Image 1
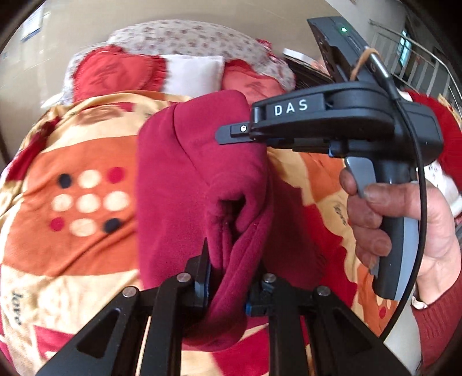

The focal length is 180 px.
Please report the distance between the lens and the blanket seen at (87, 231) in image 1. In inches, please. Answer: 7.7 inches
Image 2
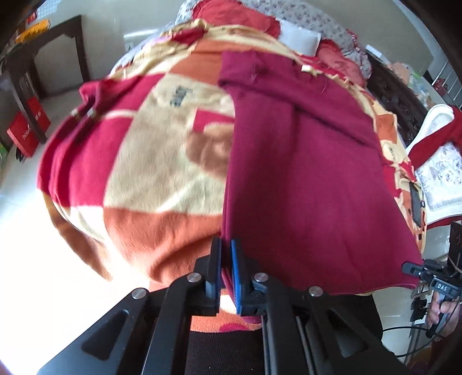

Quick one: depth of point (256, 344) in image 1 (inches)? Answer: 6.0 inches
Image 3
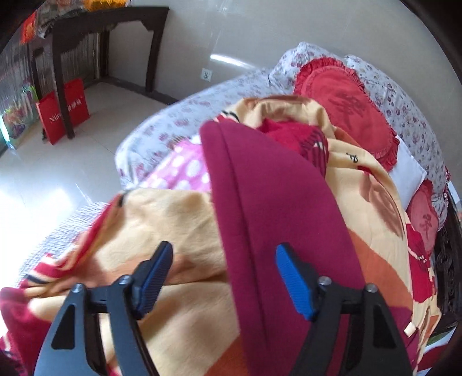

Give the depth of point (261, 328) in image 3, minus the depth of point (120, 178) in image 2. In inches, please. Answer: -2.5 inches
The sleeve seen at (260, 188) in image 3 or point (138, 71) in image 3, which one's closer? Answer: the sleeve seen at (260, 188) in image 3
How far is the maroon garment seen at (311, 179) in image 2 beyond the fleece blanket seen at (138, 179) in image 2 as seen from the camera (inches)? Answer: 2.0 inches
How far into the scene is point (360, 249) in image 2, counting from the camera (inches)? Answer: 7.1 inches
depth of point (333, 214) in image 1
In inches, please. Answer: 13.0 inches
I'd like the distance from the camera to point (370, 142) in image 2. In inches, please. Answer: 11.6 inches
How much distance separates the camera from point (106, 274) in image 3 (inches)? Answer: 4.1 inches
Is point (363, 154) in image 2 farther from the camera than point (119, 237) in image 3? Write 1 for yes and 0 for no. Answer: 1
